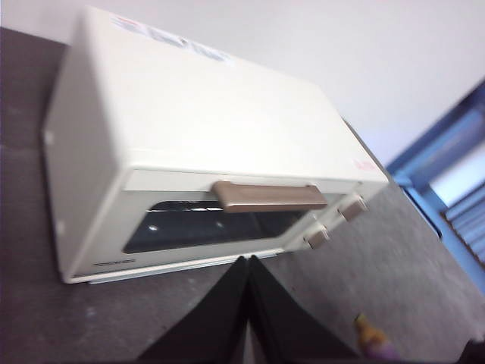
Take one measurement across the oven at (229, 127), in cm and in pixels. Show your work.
Real size ≈ 39.7 cm
Edges: (45, 151), (337, 114)
Size in the image = √((337 - 45)² + (151 - 114)²) = 294 px
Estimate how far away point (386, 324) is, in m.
0.601
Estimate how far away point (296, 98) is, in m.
0.477
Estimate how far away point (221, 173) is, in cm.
28.3
